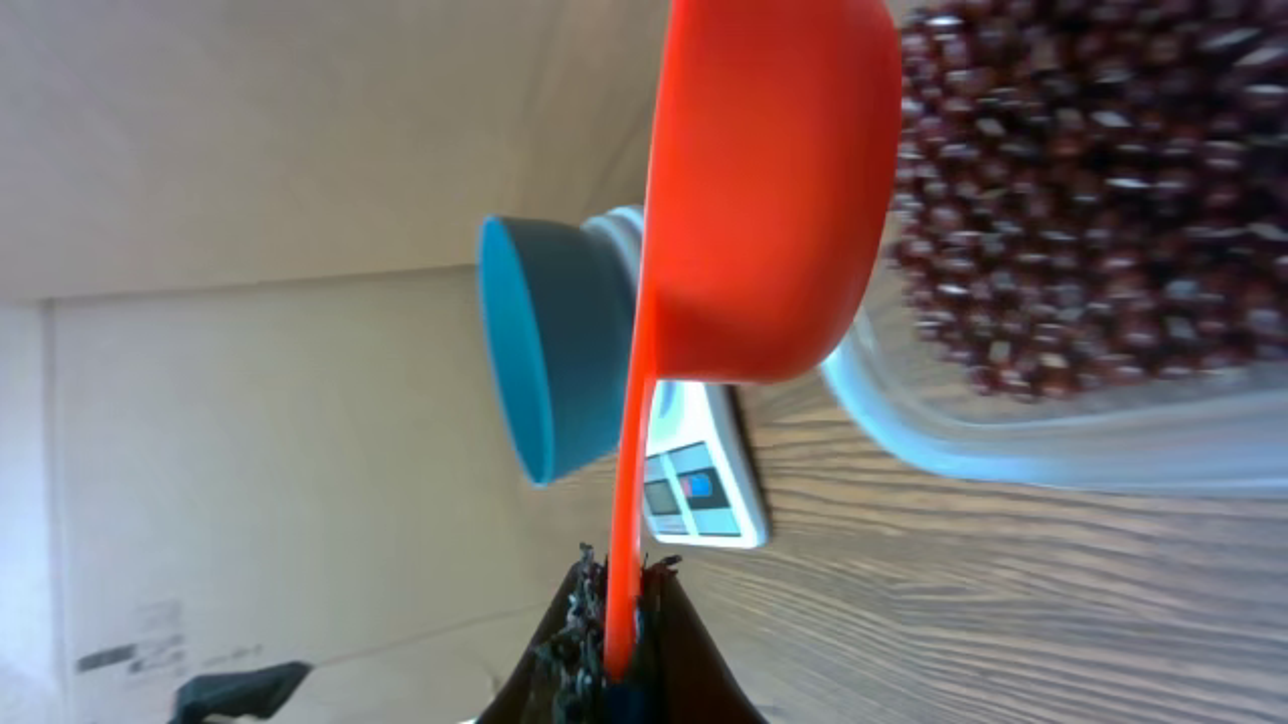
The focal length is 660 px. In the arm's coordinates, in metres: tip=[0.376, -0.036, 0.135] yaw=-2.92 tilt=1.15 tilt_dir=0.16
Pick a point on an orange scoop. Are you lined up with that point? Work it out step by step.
Orange scoop: at (775, 123)
Spot straight below the gripper: (997, 486)
Offset right in the image ≈ -0.008 m
Offset up in the image ≈ 0.064 m
Image right, in the arm's axes = (cos(yaw), sin(yaw)) = (cos(-2.92), sin(-2.92)) = (-0.976, -0.220)
Image up, in the arm's axes = (-sin(yaw), cos(yaw)) = (0.220, -0.976)
Move = offset right * image right + offset up * image up = -0.008 * (-0.976, -0.220) + 0.064 * (0.220, -0.976) = (0.022, -0.061) m
New position = tip + move = (0.376, -0.036) + (0.022, -0.061) = (0.398, -0.097) m
Distance to move = sqrt(0.022^2 + (-0.061)^2) = 0.065 m
Lined up (within 0.02 m)? 0.065 >= 0.02, so no
